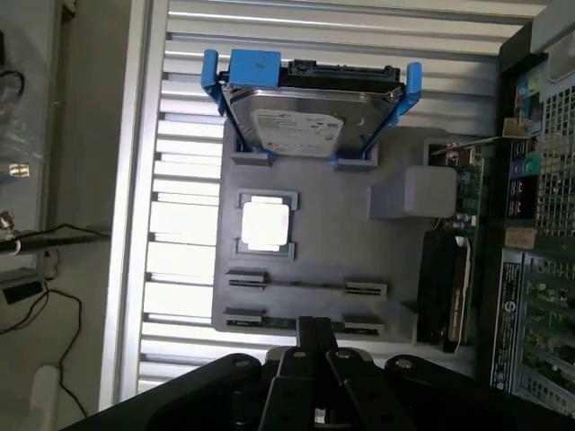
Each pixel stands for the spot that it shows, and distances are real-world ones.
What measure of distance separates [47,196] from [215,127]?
3.454 feet

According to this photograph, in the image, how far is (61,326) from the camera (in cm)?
122.5

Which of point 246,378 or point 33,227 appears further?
point 33,227

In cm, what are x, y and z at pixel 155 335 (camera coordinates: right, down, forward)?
(-13.0, 11.5, 34.9)

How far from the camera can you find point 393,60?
347 millimetres

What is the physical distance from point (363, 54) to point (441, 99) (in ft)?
0.291

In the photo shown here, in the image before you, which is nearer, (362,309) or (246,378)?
(246,378)

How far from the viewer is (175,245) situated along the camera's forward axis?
0.348 metres

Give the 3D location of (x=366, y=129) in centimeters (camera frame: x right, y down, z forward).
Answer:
(5.4, -6.2, 24.2)

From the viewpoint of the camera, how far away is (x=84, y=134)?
3.923 ft

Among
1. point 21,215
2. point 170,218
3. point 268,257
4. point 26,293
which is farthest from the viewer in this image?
point 26,293

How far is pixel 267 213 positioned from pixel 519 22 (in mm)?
310

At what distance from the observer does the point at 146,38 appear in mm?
359

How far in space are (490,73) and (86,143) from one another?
1.231m

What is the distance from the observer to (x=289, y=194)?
328mm

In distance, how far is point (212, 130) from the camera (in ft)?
1.145

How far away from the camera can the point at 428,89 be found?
34.4 centimetres

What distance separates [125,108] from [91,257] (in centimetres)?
103.8

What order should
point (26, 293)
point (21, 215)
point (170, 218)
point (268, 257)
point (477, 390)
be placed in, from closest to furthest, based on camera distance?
1. point (477, 390)
2. point (268, 257)
3. point (170, 218)
4. point (21, 215)
5. point (26, 293)

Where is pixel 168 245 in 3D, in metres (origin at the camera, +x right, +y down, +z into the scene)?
(-0.117, 0.026, 0.349)

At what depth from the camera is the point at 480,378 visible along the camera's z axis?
12.78 inches

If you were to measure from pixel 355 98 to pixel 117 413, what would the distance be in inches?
6.95

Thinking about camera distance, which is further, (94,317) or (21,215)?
(94,317)
